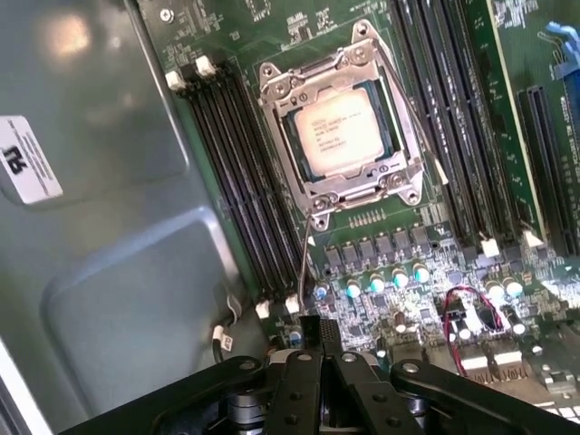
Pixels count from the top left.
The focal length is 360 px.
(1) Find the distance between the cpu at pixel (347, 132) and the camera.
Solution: 19.5 centimetres
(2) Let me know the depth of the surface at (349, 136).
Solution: 19.5 centimetres
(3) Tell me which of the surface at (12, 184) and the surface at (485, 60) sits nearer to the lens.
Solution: the surface at (12, 184)
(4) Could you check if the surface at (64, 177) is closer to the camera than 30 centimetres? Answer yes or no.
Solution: yes
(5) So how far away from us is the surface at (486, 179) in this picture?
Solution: 19.0 centimetres
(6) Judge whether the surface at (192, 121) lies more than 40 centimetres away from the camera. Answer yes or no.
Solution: no
